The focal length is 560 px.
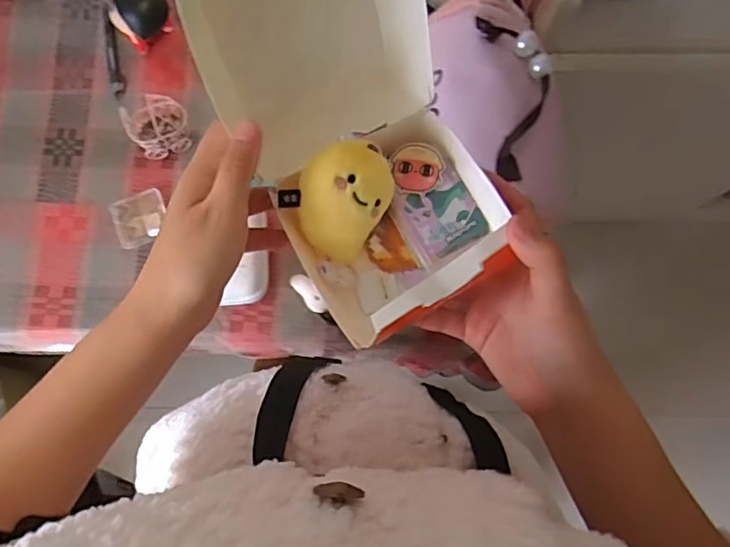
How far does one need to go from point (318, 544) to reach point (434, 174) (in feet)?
0.769

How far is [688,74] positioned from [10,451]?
1131 mm

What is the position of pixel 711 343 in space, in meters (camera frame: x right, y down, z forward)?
(0.867, 0.175, 1.408)

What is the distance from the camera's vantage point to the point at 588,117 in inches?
45.71

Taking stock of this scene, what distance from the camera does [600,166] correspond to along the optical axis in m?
1.240

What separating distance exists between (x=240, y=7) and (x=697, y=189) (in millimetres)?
1127

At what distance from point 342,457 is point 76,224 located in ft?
1.633

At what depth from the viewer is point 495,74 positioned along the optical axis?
51.8 centimetres

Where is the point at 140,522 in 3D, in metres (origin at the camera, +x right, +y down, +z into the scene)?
(-0.078, 0.087, 0.196)

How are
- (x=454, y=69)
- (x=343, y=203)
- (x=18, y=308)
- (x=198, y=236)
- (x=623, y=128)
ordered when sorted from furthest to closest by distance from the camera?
(x=623, y=128)
(x=18, y=308)
(x=454, y=69)
(x=343, y=203)
(x=198, y=236)

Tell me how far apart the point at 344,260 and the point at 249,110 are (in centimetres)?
10.6

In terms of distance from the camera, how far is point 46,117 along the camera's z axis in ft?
2.362

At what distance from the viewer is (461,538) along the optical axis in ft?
0.669

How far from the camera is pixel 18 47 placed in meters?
0.742

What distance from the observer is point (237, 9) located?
0.988 ft

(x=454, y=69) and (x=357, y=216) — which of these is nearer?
(x=357, y=216)

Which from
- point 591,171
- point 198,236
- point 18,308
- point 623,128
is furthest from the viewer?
point 591,171

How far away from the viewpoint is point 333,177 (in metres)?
0.324

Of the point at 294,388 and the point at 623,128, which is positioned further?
the point at 623,128

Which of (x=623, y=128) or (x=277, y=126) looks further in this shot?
(x=623, y=128)

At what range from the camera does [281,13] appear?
0.315m

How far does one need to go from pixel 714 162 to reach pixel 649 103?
16.7cm

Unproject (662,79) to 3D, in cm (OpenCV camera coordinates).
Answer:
(54.8, -35.9, 103.7)
